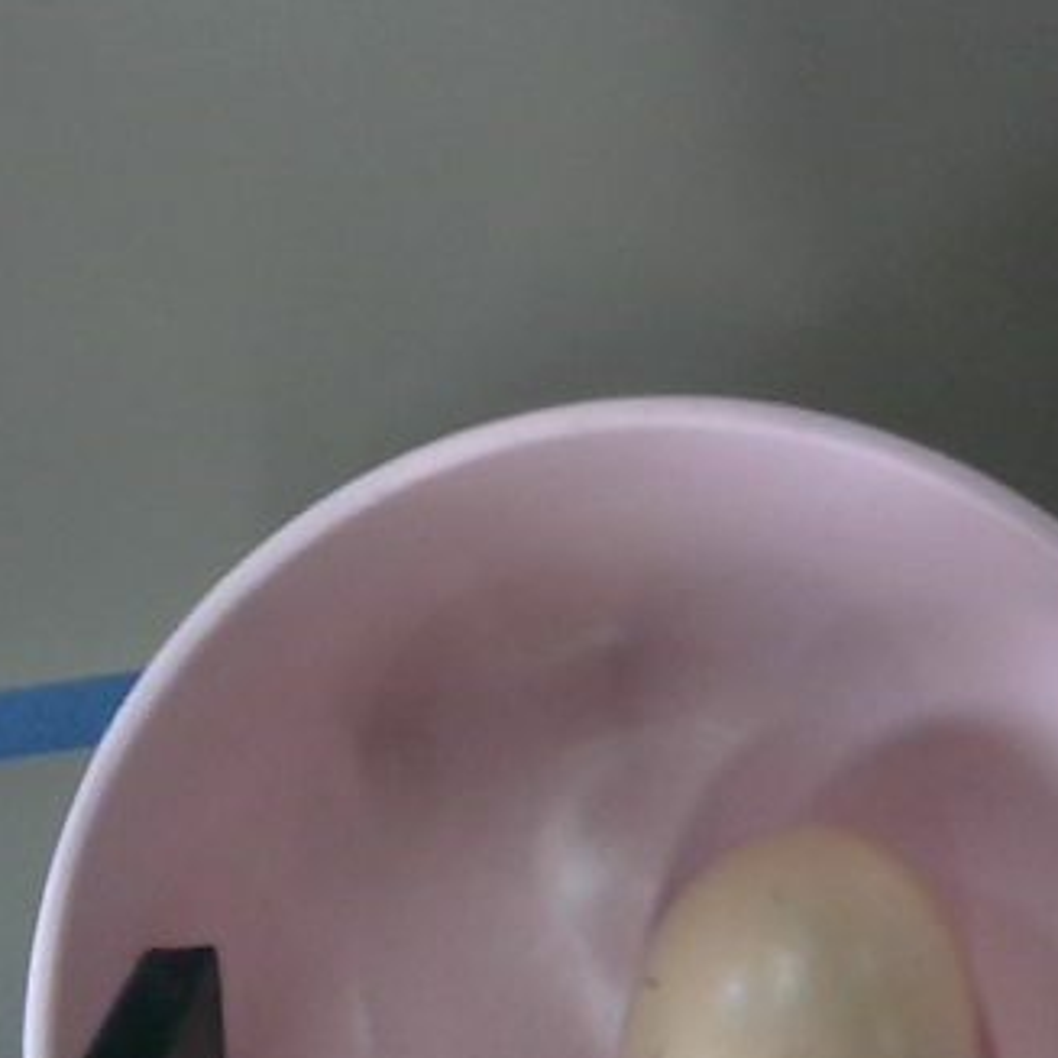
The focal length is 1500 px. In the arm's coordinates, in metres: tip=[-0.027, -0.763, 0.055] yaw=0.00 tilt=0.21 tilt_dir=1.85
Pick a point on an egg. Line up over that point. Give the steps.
Egg: at (800, 1033)
Going straight down, the gripper lands at: (661, 918)
Gap right in the image: about 0.017 m
Gap up in the image: about -0.011 m
Image right, in the arm's axes = (cos(yaw), sin(yaw)) = (cos(0.00), sin(0.00)) = (1.000, 0.000)
Image up, in the arm's axes = (-sin(yaw), cos(yaw)) = (0.000, 1.000)
Move = gap right * image right + gap up * image up = 0.017 * (1.000, 0.000) + (-0.011) * (0.000, 1.000) = (0.017, -0.011) m
Target = tip + move = (-0.027, -0.763) + (0.017, -0.011) = (-0.010, -0.774) m
Distance to move = sqrt(0.017^2 + (-0.011)^2) = 0.02025 m
Lined up before the move (within 0.02 m)? 0.02025 >= 0.02, so no
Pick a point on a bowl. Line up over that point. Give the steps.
Bowl: at (480, 632)
Going straight down, the gripper lands at: (661, 918)
Gap right in the image: about -0.022 m
Gap up in the image: about 0.036 m
Image right, in the arm's axes = (cos(yaw), sin(yaw)) = (cos(0.00), sin(0.00)) = (1.000, 0.000)
Image up, in the arm's axes = (-sin(yaw), cos(yaw)) = (0.000, 1.000)
Move = gap right * image right + gap up * image up = -0.022 * (1.000, 0.000) + 0.036 * (0.000, 1.000) = (-0.022, 0.036) m
Target = tip + move = (-0.027, -0.763) + (-0.022, 0.036) = (-0.049, -0.727) m
Distance to move = sqrt((-0.022)^2 + 0.036^2) = 0.042 m
Lined up before the move (within 0.02 m)? 0.042 >= 0.02, so no
